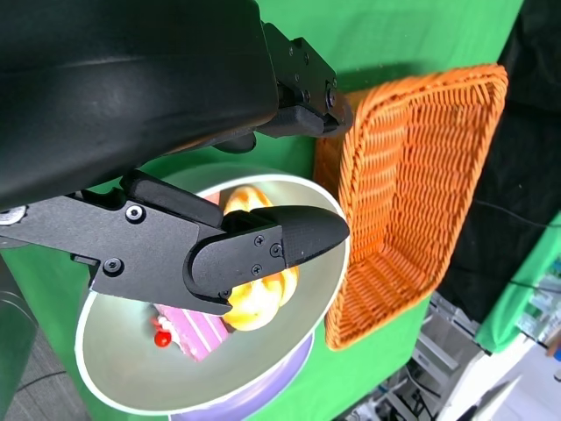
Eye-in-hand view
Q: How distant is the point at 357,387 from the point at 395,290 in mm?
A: 368
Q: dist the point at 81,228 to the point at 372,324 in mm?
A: 372
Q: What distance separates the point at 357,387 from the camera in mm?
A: 699
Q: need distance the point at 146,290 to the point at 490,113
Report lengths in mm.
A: 346
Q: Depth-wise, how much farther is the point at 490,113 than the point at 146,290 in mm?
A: 221
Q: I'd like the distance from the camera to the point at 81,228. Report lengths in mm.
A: 89
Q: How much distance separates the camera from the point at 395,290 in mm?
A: 438
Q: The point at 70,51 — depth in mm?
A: 62
